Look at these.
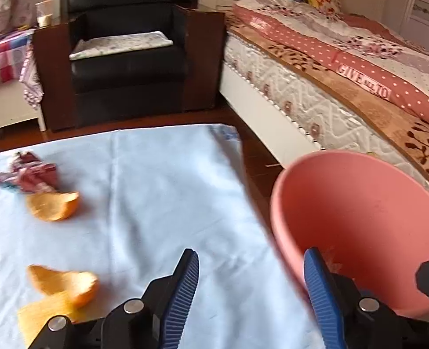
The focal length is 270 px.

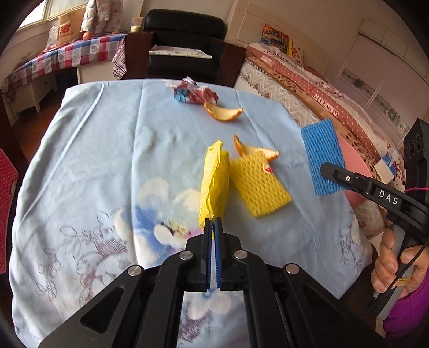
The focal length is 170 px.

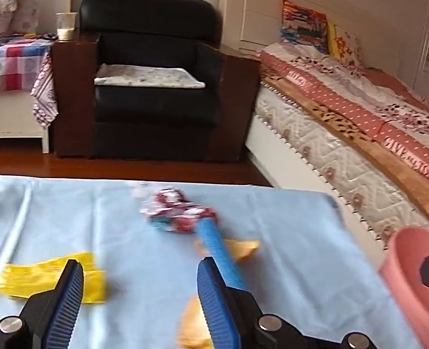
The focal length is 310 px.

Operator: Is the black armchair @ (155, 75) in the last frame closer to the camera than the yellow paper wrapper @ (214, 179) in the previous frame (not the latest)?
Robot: nope
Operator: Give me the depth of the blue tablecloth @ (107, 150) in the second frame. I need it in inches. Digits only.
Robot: 6.8
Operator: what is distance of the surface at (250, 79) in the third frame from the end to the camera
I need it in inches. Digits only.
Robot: 42.7
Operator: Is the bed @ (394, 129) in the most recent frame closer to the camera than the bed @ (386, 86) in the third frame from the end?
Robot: nope
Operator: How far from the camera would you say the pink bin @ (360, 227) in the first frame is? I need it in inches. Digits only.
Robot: 14.1
